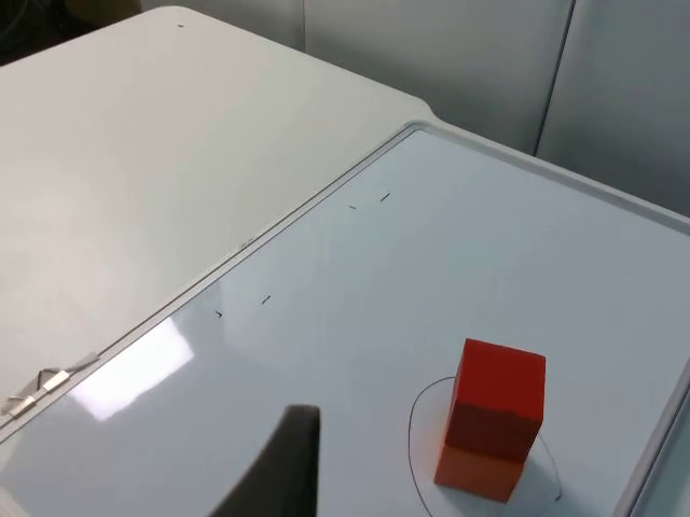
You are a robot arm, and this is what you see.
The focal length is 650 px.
[request] Could you estimate how far the point at (303, 355) is from the camera?
[reply] 0.522 meters
[request] Could you estimate how far the point at (178, 279) is from the camera?
[reply] 0.591 meters
[request] Could you estimate how far the point at (621, 249) is from the camera?
[reply] 0.622 meters
[request] Could you estimate how far the point at (107, 166) is from the camera?
[reply] 0.717 meters
